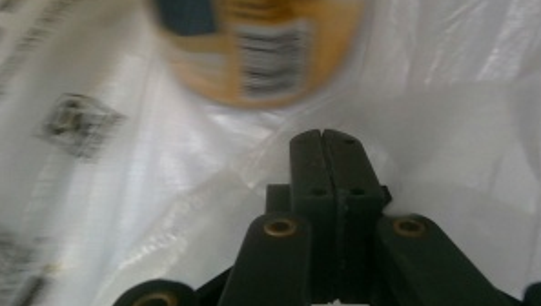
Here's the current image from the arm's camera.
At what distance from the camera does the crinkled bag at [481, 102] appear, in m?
0.117 m.
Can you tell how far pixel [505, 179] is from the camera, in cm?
10.4 cm.
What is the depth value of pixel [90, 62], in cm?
11.8 cm.
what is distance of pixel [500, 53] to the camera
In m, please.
0.123 m.
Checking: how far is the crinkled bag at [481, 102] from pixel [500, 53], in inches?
0.8 in.
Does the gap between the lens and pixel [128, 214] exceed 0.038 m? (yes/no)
Yes.
